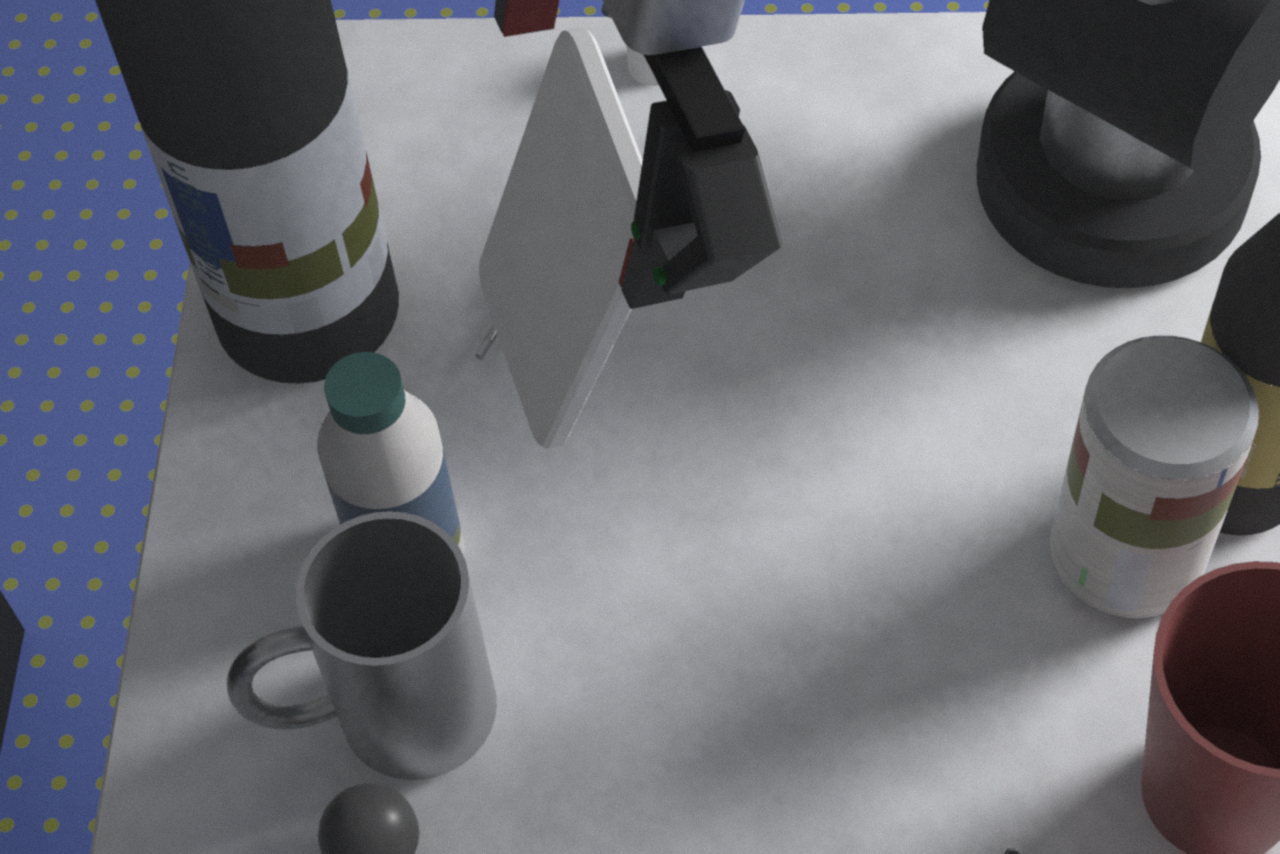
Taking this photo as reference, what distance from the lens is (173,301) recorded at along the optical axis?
75.45 inches

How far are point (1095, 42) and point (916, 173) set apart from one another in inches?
6.19

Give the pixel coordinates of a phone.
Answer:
[563,238]

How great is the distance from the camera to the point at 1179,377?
2.732 feet

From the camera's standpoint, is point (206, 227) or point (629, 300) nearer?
point (629, 300)

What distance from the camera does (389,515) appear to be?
0.833 meters

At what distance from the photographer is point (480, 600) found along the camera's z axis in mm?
932

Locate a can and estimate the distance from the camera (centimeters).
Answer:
[1150,473], 81.5 centimeters

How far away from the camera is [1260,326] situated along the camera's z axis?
817mm

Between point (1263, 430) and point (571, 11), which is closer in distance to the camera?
point (1263, 430)

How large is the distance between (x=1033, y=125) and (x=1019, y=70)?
0.068 m

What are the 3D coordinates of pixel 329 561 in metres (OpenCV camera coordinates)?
(-0.120, 0.052, 0.837)

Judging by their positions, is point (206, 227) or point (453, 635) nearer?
point (453, 635)

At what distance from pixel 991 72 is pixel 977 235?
0.338 ft

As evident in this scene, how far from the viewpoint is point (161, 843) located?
0.878 meters

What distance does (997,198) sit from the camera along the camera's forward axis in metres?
1.006

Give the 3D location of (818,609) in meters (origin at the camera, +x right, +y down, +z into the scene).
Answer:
(0.076, 0.078, 0.922)

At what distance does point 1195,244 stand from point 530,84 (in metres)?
0.338

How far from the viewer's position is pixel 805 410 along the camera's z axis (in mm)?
977
